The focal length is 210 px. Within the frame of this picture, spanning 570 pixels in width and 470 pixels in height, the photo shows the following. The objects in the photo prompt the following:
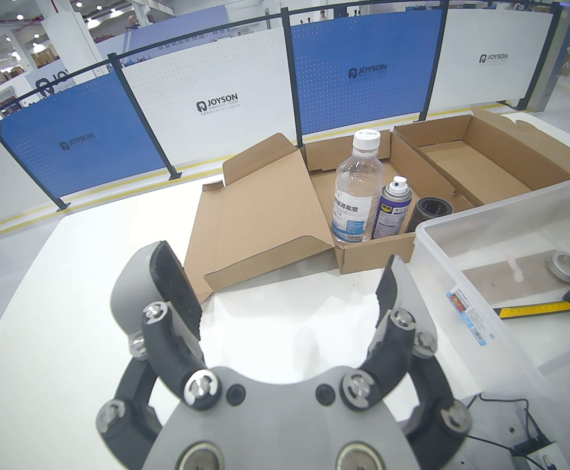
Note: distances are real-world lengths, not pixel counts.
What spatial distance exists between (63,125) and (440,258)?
3071mm

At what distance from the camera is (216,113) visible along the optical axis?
6.882 feet

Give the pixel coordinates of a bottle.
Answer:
(356, 196)

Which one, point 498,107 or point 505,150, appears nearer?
point 505,150

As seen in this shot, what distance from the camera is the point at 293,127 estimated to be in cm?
229.8

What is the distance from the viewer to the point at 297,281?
341 millimetres

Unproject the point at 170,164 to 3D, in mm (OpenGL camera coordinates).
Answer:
(-1252, 912, -2381)

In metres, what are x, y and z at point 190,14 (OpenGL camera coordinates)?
(-0.866, 2.201, -1.873)

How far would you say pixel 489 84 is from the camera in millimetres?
2123

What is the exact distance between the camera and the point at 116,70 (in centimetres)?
170.3

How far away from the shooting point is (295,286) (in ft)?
1.100

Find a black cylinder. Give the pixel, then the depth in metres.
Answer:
[433, 210], 0.319 metres

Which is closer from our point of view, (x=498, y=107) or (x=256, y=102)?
(x=256, y=102)

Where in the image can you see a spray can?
(392, 208)

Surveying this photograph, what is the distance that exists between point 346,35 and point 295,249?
243.7 centimetres

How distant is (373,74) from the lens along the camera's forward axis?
6.592ft

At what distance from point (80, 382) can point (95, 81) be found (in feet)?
8.393

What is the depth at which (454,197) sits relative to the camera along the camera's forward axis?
33.7 cm

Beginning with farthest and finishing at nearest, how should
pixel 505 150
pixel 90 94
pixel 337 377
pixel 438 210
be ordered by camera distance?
pixel 90 94 > pixel 505 150 > pixel 438 210 > pixel 337 377

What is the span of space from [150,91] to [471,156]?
247.7cm
